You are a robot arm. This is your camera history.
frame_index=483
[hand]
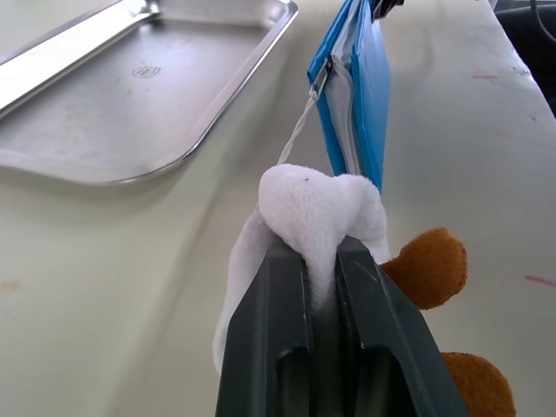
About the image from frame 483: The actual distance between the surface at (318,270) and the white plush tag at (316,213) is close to 1.3 cm.
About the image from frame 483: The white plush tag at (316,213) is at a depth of 7.8 cm.
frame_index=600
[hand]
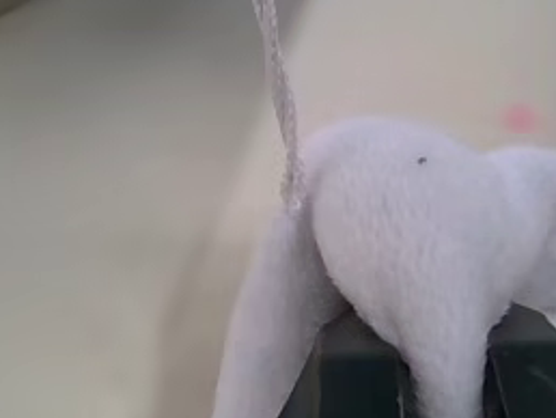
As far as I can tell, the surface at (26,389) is 14.3 cm from the camera.
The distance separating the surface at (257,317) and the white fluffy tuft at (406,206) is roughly 2.2 cm.
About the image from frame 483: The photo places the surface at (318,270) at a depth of 7.2 cm.
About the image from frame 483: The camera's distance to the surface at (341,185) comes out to 8.6 cm.
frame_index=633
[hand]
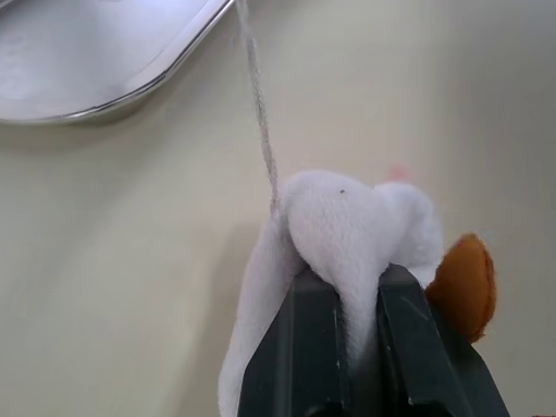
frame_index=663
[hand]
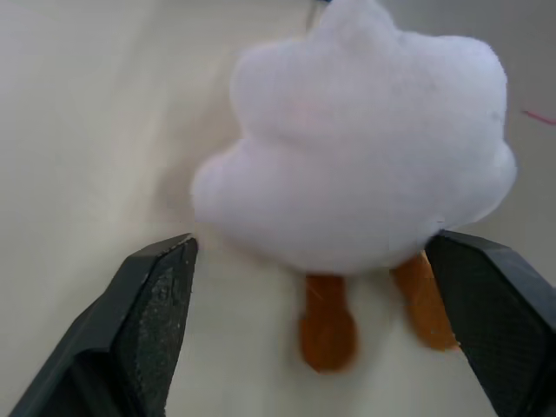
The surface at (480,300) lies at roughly 7.4 cm from the camera.
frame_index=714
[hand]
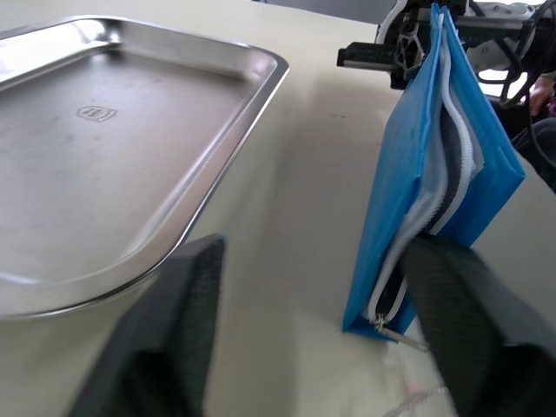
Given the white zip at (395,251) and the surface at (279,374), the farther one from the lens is the surface at (279,374).
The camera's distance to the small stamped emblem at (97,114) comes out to 24.7 cm.
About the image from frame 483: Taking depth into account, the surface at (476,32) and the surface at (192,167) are 30.9 cm apart.
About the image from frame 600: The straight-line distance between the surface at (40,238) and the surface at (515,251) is 10.8 cm.
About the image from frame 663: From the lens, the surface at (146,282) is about 6.8 cm away.
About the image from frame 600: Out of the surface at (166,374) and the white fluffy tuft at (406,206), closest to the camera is the white fluffy tuft at (406,206).
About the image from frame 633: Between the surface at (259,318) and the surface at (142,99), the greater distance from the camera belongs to the surface at (142,99).
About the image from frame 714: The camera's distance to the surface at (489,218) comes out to 9.0 cm.
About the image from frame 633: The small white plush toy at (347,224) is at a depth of 7.9 cm.
